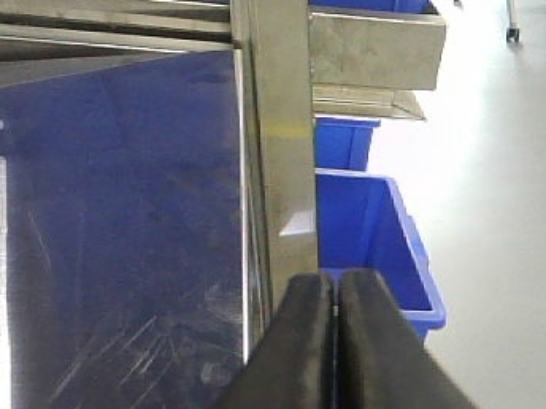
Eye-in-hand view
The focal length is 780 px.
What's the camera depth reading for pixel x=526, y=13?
3021 mm

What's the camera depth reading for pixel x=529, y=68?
2567 mm

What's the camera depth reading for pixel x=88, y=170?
480 mm

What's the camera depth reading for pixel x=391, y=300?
106 mm

